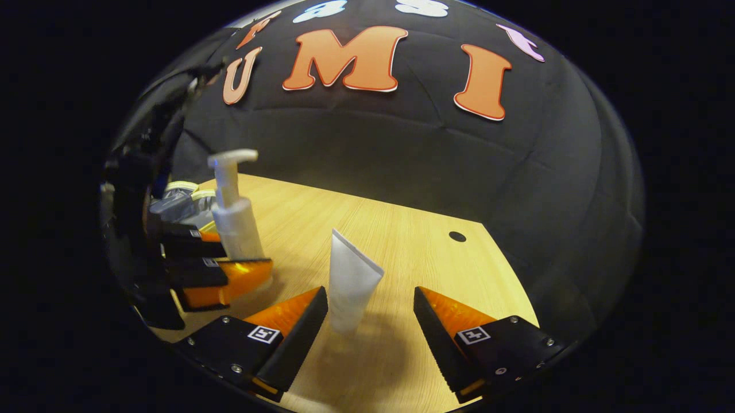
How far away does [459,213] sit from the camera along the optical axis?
0.544 m

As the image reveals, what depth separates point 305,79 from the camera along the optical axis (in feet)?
1.262

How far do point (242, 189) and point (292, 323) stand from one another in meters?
0.619

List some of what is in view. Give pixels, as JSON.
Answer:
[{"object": "white tube", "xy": [352, 280]}]

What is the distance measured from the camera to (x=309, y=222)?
41.3 centimetres

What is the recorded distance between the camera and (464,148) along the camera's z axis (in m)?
0.428

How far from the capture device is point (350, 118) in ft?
1.457

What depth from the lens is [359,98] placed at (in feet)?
1.329

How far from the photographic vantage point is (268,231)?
0.353 metres

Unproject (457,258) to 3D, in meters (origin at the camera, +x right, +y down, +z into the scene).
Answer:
(0.197, 0.120, 0.360)

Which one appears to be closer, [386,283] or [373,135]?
[386,283]

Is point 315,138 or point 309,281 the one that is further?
point 315,138

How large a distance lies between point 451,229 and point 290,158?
0.566 m

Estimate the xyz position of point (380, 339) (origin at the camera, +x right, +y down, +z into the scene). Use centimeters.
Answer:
(1.5, 18.9, 18.2)

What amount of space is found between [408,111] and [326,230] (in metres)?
0.394

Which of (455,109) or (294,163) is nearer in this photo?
(455,109)

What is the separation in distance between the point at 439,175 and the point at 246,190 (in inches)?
24.44

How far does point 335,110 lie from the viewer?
43.7 cm
